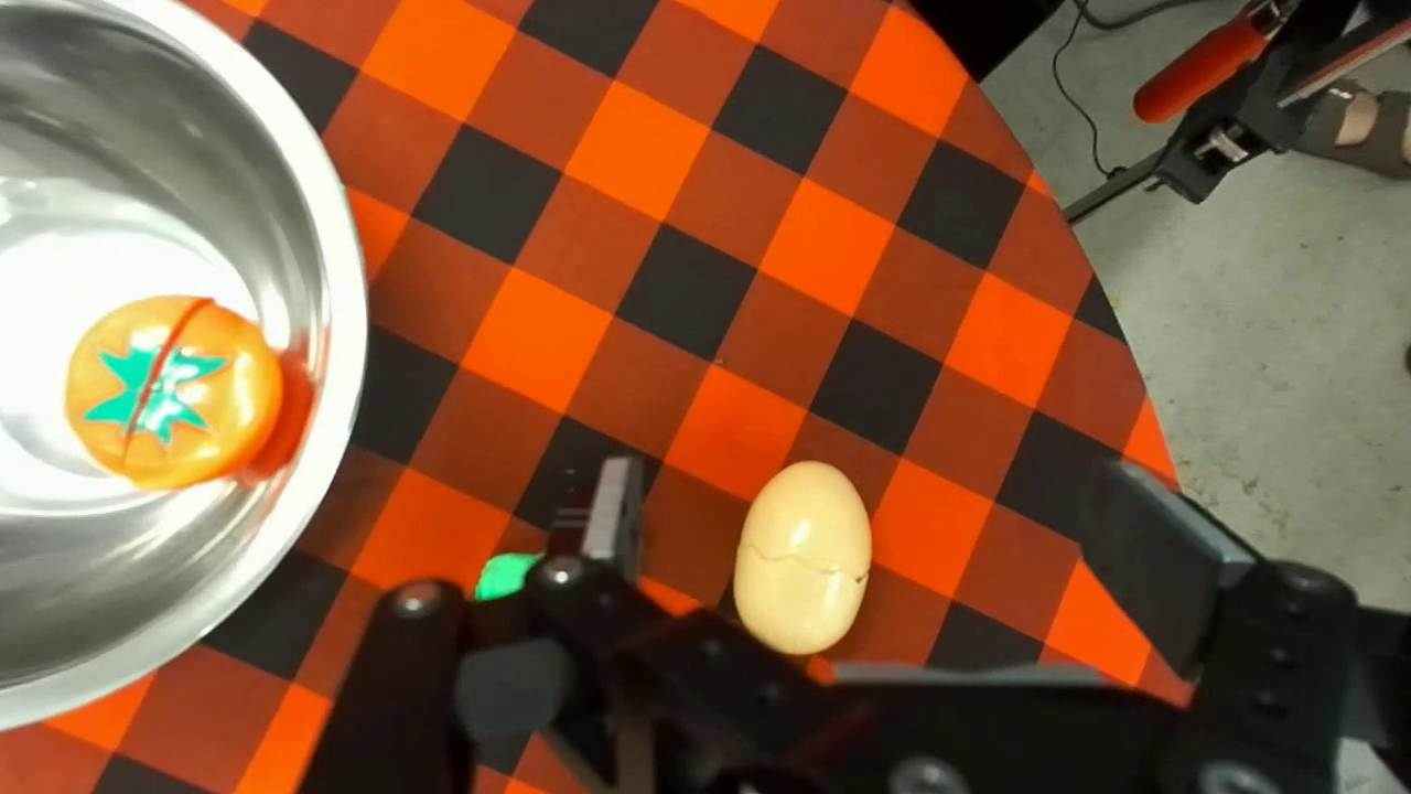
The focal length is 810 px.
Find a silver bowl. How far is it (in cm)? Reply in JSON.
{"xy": [173, 196], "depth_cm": 27.5}
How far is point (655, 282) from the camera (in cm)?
30.8
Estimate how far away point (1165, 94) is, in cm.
39.9
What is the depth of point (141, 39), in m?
0.226
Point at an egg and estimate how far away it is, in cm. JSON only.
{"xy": [806, 538], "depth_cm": 26.6}
